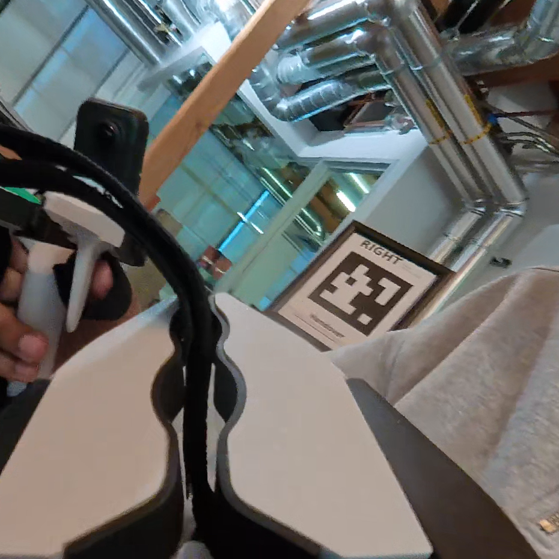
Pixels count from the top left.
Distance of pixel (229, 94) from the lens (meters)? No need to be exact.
3.09 meters

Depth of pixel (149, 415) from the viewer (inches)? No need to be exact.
3 inches

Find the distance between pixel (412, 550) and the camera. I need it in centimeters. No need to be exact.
6 centimeters

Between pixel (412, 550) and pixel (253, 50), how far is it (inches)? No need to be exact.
131 inches

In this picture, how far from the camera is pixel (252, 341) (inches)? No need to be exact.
4 inches

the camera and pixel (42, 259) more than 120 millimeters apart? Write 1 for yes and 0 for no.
1

